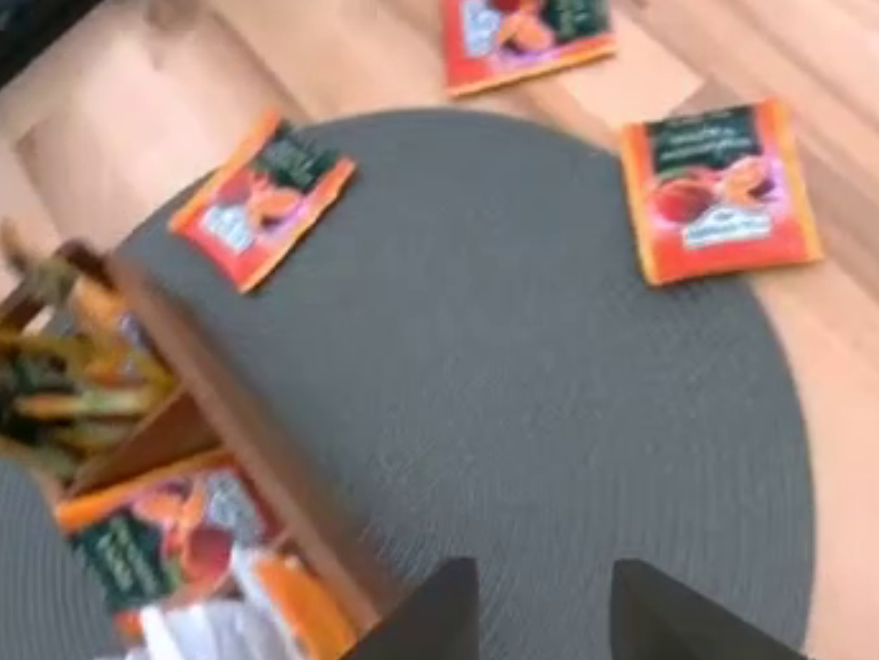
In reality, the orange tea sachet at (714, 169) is 6.5 cm wide.
